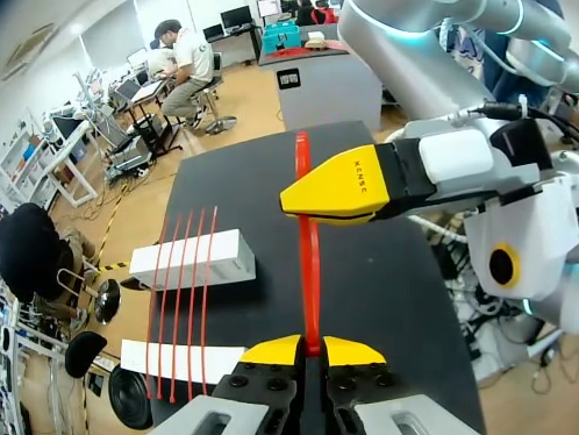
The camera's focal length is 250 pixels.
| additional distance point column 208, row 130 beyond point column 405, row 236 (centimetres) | 197.2 |
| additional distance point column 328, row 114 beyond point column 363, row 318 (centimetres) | 138.3 |
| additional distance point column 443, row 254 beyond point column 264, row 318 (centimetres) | 62.7 |
